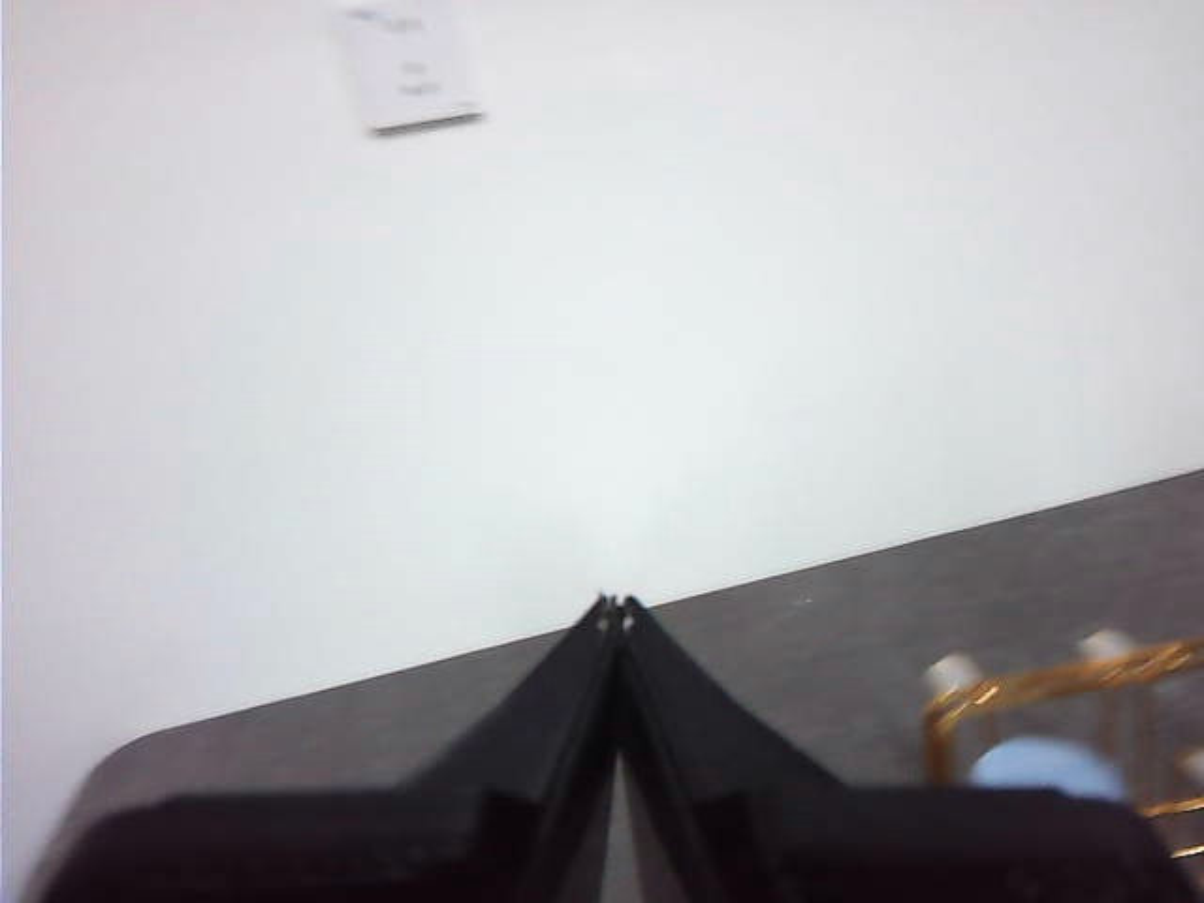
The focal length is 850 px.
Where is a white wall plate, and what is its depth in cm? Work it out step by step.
Pixel: (411, 70)
Edge pixels: (347, 78), (461, 52)
Apparent span = √((461 - 347)² + (78 - 52)²) = 117 px
Real span ≈ 8.9 cm
Depth = focal length · real span / apparent span = 850 · 8.9 / 117 = 64.7 cm
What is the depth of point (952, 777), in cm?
42.5
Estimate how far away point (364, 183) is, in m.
0.674
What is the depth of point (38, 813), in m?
0.771
